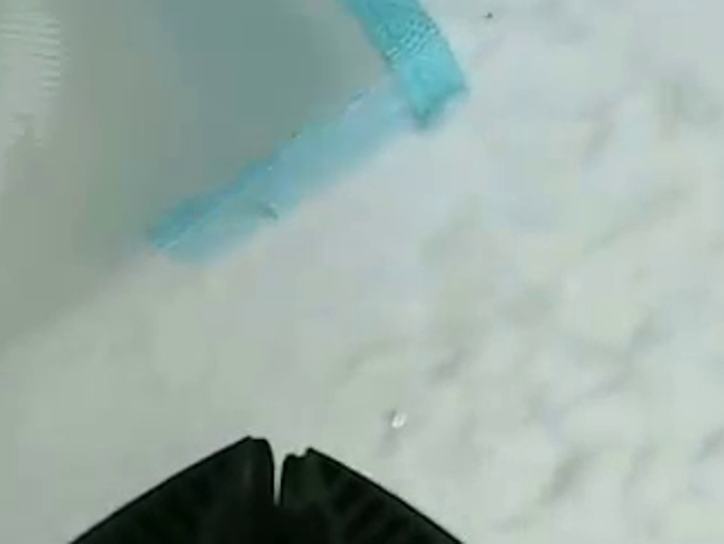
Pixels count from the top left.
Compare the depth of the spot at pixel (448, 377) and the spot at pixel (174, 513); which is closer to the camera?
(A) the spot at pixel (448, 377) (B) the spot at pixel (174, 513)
(B) the spot at pixel (174, 513)
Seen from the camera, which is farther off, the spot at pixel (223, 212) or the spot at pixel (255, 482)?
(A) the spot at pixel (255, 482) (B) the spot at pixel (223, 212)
(B) the spot at pixel (223, 212)
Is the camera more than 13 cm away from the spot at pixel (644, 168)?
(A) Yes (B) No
(A) Yes
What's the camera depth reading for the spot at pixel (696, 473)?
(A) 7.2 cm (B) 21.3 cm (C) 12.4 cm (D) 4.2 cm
(B) 21.3 cm
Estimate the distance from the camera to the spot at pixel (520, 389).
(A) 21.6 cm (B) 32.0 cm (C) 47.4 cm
(A) 21.6 cm
